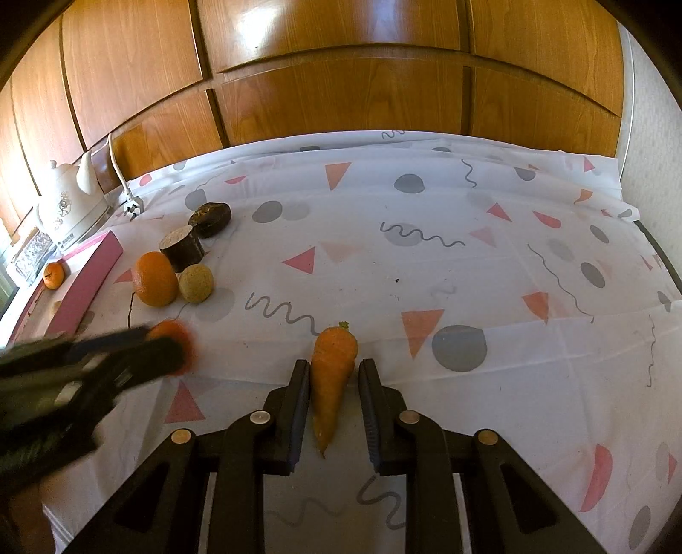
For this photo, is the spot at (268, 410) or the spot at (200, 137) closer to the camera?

The spot at (268, 410).

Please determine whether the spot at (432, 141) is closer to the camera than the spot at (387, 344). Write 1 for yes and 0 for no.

0

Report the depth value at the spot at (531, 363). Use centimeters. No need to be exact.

11 cm.

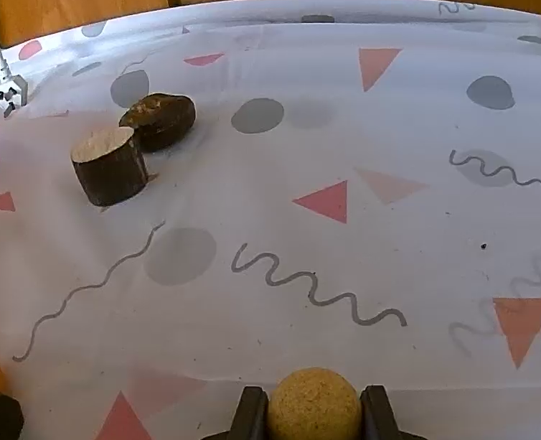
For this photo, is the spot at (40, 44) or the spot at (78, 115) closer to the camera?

The spot at (78, 115).

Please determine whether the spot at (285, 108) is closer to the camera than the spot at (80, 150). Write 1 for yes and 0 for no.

0

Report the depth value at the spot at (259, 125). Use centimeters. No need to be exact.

25 cm.

